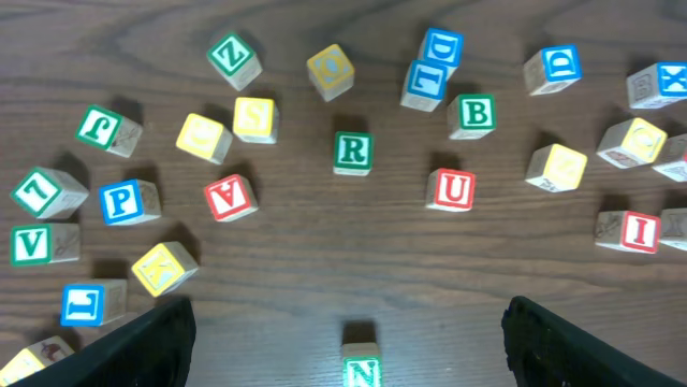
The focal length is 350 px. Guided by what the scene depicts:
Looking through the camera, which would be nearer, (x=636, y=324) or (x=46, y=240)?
(x=46, y=240)

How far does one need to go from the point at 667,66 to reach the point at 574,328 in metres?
0.339

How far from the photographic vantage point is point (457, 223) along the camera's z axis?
0.305m

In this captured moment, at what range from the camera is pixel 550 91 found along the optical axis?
12.29 inches

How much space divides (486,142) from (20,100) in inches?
16.32

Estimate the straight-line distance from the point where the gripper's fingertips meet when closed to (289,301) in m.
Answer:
0.213

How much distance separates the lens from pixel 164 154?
0.303m

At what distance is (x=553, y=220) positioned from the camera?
307 mm

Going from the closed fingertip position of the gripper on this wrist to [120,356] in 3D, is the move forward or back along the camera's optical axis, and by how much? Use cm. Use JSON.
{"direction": "back", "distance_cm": 3.0}

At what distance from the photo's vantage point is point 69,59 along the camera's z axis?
309 mm

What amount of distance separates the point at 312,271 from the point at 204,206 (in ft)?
0.356

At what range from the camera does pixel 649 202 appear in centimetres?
31.1

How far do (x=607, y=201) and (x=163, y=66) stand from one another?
416 millimetres

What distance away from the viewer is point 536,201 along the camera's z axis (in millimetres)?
308

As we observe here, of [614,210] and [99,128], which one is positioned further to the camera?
[614,210]

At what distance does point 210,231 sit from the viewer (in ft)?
0.978

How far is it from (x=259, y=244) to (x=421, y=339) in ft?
0.522

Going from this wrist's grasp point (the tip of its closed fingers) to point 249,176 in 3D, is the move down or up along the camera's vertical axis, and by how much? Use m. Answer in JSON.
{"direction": "up", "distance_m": 0.048}

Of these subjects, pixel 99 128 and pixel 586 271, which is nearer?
pixel 99 128

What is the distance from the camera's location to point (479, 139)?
313mm

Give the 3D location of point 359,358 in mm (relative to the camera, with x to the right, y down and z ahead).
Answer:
(10, 125, 263)

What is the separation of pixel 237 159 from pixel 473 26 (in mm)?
249

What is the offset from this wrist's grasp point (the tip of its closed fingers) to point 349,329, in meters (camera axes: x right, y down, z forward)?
(0.004, 0.081, 0.198)

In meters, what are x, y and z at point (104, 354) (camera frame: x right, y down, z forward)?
(-0.044, 0.029, 0.063)

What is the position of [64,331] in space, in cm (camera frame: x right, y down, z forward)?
(-23.4, 11.4, 28.6)
